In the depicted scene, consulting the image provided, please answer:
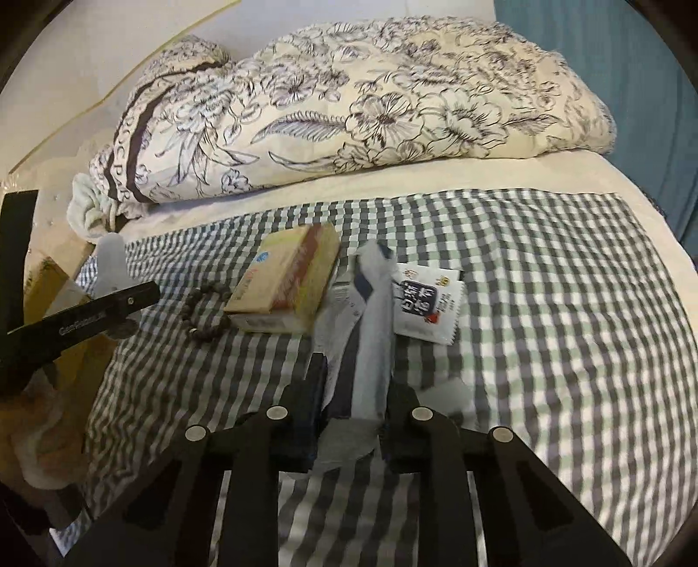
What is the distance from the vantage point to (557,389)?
134 mm

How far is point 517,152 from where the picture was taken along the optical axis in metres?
0.31

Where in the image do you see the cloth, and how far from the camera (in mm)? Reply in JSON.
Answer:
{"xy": [545, 284], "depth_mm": 182}

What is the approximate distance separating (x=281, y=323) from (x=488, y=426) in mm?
165

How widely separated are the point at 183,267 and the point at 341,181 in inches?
9.73

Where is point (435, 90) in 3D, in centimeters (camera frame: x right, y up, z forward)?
(12.0, 28.3, 28.4)

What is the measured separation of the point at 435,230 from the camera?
246 mm

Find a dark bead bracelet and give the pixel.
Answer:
(205, 314)

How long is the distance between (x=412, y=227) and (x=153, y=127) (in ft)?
1.60

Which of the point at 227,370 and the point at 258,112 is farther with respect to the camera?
the point at 258,112

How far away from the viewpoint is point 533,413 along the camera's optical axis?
131 millimetres

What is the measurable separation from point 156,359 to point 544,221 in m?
0.43

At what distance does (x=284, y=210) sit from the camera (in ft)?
1.09

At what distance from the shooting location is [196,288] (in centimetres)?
28.1

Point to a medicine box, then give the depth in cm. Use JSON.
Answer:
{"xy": [284, 284], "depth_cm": 20.8}

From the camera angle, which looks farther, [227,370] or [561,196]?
[561,196]

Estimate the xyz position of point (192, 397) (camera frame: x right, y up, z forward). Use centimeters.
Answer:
(-13.5, -9.1, 19.2)

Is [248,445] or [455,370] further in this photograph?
[455,370]

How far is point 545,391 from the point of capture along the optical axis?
0.14 m

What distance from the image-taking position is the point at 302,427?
73 millimetres

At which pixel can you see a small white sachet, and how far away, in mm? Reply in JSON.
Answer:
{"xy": [425, 305], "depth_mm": 197}
